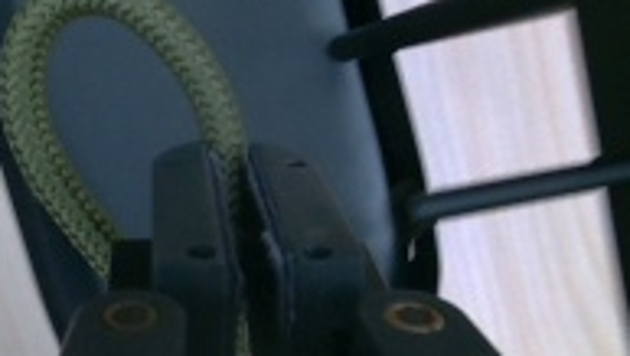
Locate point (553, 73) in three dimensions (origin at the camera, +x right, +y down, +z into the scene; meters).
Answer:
(0.098, -0.045, 0.327)

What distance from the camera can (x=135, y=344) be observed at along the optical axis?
0.065 m

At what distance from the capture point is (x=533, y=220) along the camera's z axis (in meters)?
0.332

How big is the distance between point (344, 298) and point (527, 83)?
26.3 cm

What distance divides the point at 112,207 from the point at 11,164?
0.148 ft

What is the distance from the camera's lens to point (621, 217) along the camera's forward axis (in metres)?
0.134

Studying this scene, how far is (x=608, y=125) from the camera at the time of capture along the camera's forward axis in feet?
0.435

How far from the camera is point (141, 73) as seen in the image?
0.282m

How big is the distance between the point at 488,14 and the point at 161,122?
150mm

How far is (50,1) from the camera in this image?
97 millimetres

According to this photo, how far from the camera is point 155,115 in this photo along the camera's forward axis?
0.935ft

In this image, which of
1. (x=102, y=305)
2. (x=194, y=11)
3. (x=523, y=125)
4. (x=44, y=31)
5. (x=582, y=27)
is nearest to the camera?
(x=102, y=305)

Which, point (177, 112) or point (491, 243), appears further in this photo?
point (491, 243)

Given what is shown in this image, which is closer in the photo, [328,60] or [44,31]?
[44,31]

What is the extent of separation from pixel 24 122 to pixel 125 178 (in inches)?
7.29

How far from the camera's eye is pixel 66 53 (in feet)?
0.898

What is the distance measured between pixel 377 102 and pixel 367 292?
226 millimetres

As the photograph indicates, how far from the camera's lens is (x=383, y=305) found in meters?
0.077

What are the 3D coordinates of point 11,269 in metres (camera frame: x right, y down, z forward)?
(-0.126, 0.038, 0.279)

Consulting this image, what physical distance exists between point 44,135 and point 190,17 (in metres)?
0.187

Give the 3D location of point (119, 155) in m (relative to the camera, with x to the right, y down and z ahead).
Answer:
(-0.081, -0.009, 0.283)

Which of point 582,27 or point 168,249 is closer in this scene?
point 168,249

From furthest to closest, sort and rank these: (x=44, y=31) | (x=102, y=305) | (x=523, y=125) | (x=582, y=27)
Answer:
(x=523, y=125), (x=582, y=27), (x=44, y=31), (x=102, y=305)
